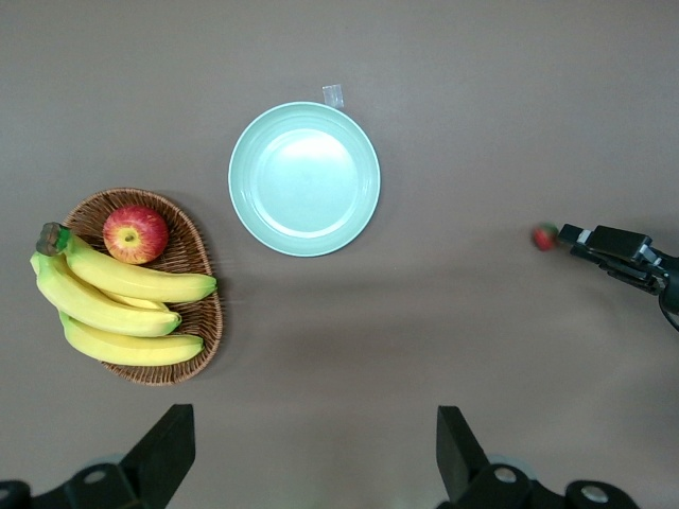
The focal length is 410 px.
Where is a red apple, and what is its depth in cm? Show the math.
Location: (135, 230)
Edge pixels: (135, 205), (135, 264)
Size in pixels = 264 - 205 = 59 px
True size ≈ 7.5 cm
Depth = focal length · true size / size in pixels = 410 · 7.5 / 59 = 52.1 cm
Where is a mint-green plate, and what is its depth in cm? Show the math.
Location: (305, 167)
Edge pixels: (303, 102), (303, 256)
Size in pixels = 256 - 102 = 154 px
True size ≈ 19.7 cm
Depth = focal length · true size / size in pixels = 410 · 19.7 / 154 = 52.4 cm
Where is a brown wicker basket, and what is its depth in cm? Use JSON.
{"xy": [185, 255], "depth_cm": 56.3}
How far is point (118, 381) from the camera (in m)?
0.61
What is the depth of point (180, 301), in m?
0.54
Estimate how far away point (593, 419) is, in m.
0.61
